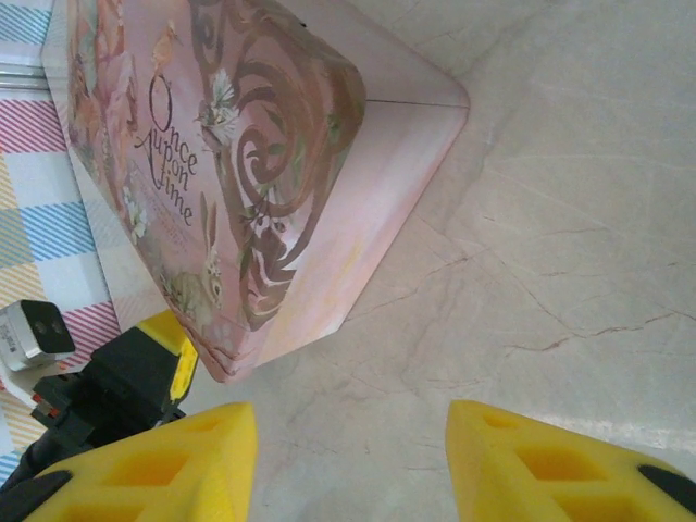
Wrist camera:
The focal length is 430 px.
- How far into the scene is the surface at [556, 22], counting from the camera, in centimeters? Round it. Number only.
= 16
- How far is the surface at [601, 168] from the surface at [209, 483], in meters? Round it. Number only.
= 0.16
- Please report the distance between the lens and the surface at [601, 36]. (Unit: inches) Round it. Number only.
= 6
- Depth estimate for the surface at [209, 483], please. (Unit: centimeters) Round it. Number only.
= 7
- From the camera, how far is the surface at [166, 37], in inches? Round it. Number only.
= 7
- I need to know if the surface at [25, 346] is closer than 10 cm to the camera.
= no
